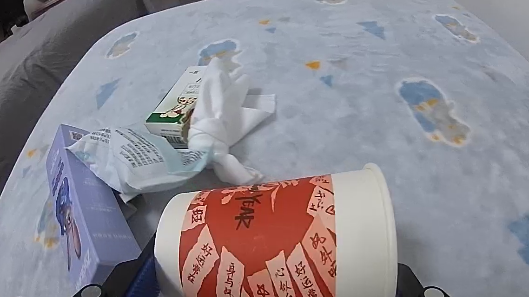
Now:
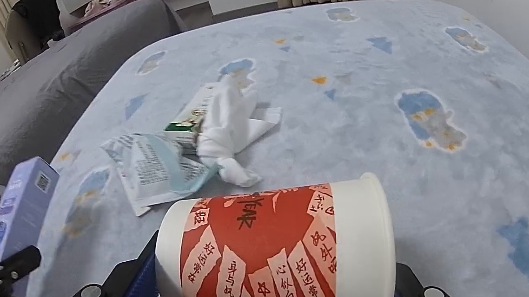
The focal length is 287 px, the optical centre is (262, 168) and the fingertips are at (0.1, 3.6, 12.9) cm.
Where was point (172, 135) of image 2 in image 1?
[156, 127]
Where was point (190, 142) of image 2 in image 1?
[178, 136]
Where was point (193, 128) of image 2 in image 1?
[180, 119]
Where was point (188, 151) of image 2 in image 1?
[177, 146]
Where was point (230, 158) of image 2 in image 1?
[228, 153]
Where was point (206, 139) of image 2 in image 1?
[199, 133]
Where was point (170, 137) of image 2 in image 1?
[154, 130]
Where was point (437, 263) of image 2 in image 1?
[455, 262]
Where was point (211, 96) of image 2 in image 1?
[199, 81]
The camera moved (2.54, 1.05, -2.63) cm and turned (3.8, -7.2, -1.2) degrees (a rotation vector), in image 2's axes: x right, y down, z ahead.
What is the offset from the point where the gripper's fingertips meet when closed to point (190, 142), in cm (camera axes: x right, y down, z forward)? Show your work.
Match in image 1: (178, 136)
Lens distortion: small
Corrected for the turn = (178, 136) rotated by (-3.8, 7.2, 1.2) degrees = (217, 154)
Shift in x = 217 - 190 = 27 px
Pixels from centre = 217 - 262 = -45 px
Depth = (focal length × move right - pixels from centre × move ahead) / shift = (287 × 2.54 - (-45) × (-2.63)) / 27 = (728.98 - 118.35) / 27 = 610.63 / 27 = 22.6 cm
Right of the camera = (x - centre x) × depth / focal length = (190 - 262) × 22.6 / 287 = -5.7 cm
Down from the camera = (y - centre y) × depth / focal length = (142 - 168) × 22.6 / 287 = -2.0 cm
Offset = (right, down, depth) - fingertips = (-5.7, -2.0, 22.6) - (0.1, 3.6, 12.9) = (-5.8, -5.6, 9.7) cm
If I closed now, would that point be between the fingertips? no
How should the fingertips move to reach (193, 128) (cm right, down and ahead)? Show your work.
Match in image 1: (180, 119)
Lens distortion: small
Corrected for the turn = (180, 119) rotated by (-3.8, 7.2, 1.2) degrees = (219, 138)
Shift in x = 219 - 193 = 26 px
Pixels from centre = 219 - 262 = -43 px
Depth = (focal length × move right - pixels from centre × move ahead) / shift = (287 × 2.54 - (-43) × (-2.63)) / 26 = (728.98 - 113.09) / 26 = 615.89 / 26 = 23.7 cm
Right of the camera ≈ -5.9 cm
Down from the camera ≈ -3.4 cm
Offset = (right, down, depth) - fingertips = (-5.9, -3.4, 23.7) - (0.1, 3.6, 12.9) = (-6.0, -7.0, 10.8) cm
If I closed now, would that point be between the fingertips? no
